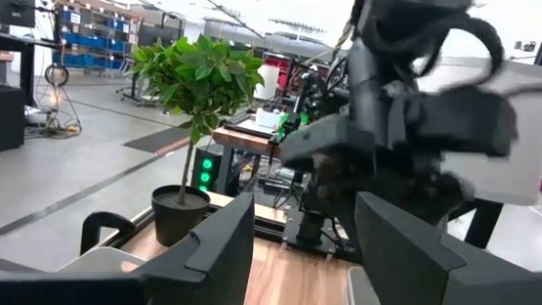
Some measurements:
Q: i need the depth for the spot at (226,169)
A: ~2.117 m
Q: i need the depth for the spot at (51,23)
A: ~4.189 m
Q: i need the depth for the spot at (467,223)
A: ~0.721 m
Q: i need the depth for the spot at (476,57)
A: ~0.473 m
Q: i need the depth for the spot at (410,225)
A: ~0.078 m
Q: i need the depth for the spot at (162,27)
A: ~5.328 m
